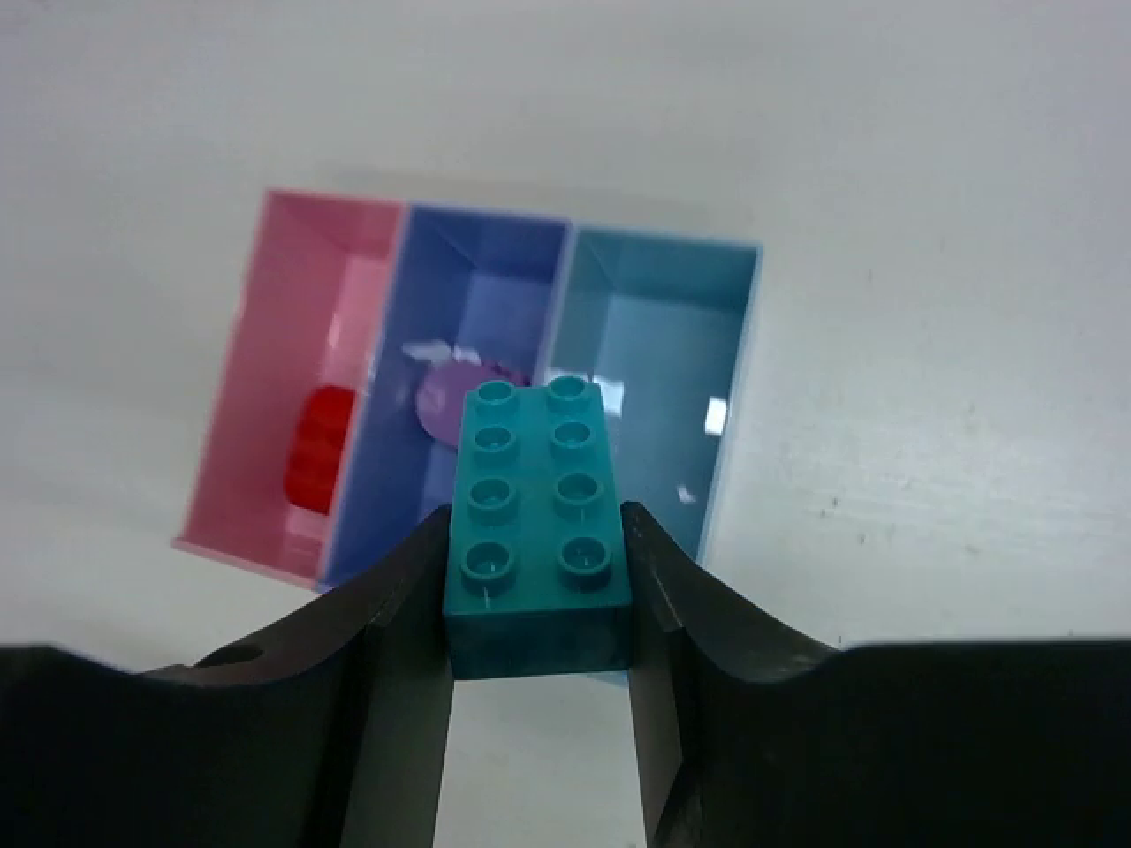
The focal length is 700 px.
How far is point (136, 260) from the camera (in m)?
0.423
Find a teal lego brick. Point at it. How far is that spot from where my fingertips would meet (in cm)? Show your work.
Where the fingertips would meet: pixel (544, 519), depth ≈ 14.9 cm
Teal lego brick: pixel (536, 592), depth ≈ 11.7 cm
Forward = object depth - fingertip depth = 11.7 - 14.9 = -3.2 cm
Right of the fingertips ≈ 0.0 cm
Down from the fingertips ≈ 0.8 cm
Total distance = √(forward² + right² + down²) = √((-3.2)² + 0.0² + 0.8²) = 3.3 cm
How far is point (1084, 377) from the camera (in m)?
0.287
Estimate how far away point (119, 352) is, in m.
0.418
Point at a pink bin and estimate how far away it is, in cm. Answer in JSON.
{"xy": [304, 334], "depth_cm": 35.5}
